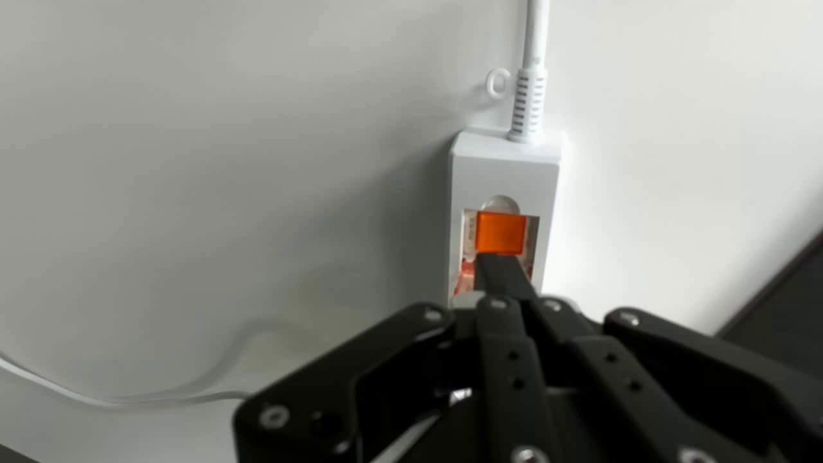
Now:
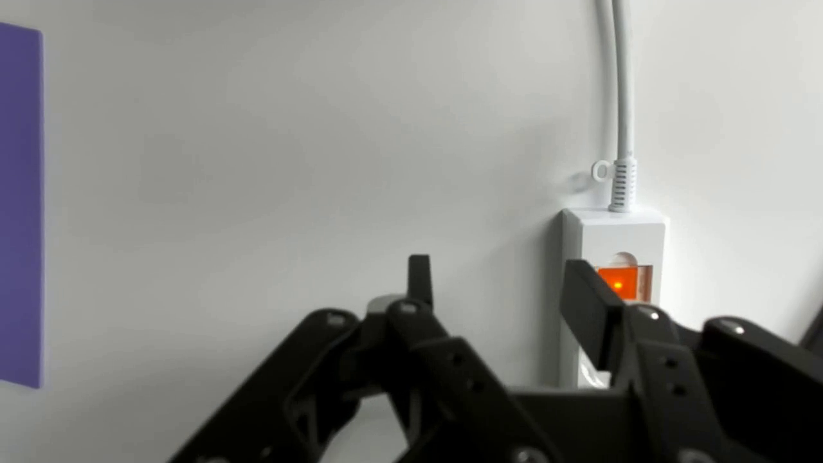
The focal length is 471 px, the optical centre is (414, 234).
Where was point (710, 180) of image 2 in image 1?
[655, 105]
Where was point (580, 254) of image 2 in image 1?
[451, 195]
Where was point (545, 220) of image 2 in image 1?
[437, 143]
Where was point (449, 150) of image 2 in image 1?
[319, 45]
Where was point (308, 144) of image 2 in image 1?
[163, 28]
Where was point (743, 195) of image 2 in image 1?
[700, 130]
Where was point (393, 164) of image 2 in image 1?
[258, 59]
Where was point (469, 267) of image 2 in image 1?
[354, 190]
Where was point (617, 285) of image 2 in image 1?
[502, 235]
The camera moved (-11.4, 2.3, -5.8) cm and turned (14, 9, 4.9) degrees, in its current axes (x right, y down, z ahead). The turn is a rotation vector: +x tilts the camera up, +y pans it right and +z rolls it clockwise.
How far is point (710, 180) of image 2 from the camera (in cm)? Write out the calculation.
Same point in image 1: (655, 105)
Lens distortion: small
With the camera's turn undone = (655, 105) rotated by (-14, -9, -4.9) degrees = (555, 212)
Shift in x = 555 - 710 = -155 px
Pixels from centre = 555 - 414 = 141 px
Depth = (focal length * move right - pixels from centre * move ahead) / shift = (471 * (-11.4) - 141 * (-5.8)) / (-155) = (-5369.4 - (-817.8)) / (-155) = -4551.6 / (-155) = 29.4 cm
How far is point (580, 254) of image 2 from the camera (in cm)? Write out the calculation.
Same point in image 1: (451, 195)
Lens distortion: small
With the camera's turn undone = (451, 195) rotated by (-14, -9, -4.9) degrees = (378, 311)
Shift in x = 378 - 580 = -202 px
Pixels from centre = 378 - 414 = -36 px
Depth = (focal length * move right - pixels from centre * move ahead) / shift = (471 * (-11.4) - (-36) * (-5.8)) / (-202) = (-5369.4 - 208.8) / (-202) = -5578.2 / (-202) = 27.6 cm
